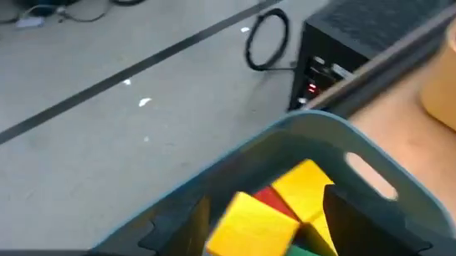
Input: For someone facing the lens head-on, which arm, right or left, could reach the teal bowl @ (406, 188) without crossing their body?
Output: left
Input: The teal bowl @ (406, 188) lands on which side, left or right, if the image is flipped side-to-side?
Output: left
